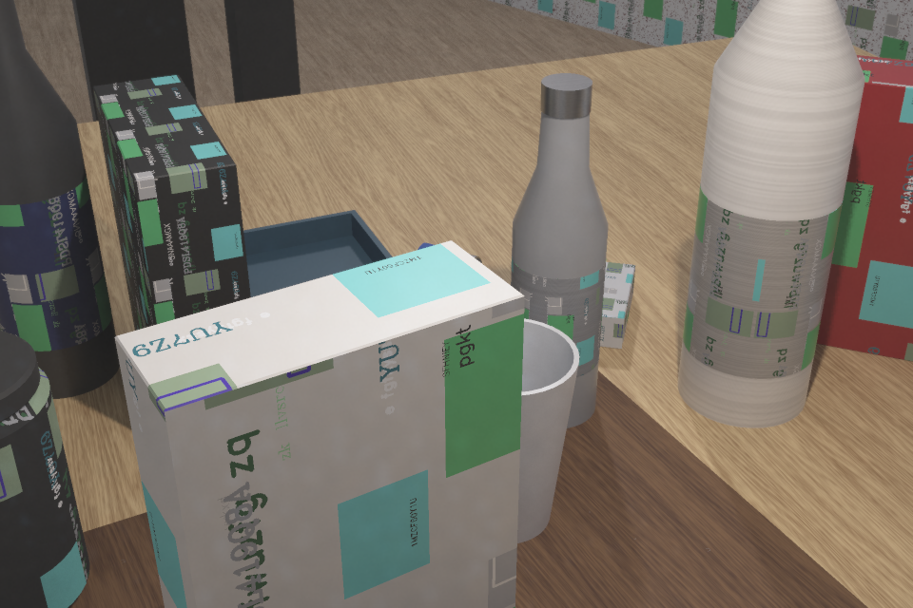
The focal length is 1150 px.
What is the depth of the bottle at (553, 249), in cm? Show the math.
Real size ≈ 5.8 cm
Edge pixels: (512, 246), (606, 253)
Size in pixels = √((606 - 512)² + (253 - 246)²) = 94 px
Depth = focal length × real size / size in pixels = 1150 × 5.8 / 94 = 71.0 cm
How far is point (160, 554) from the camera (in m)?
0.495
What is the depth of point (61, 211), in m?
0.742
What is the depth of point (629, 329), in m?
0.878
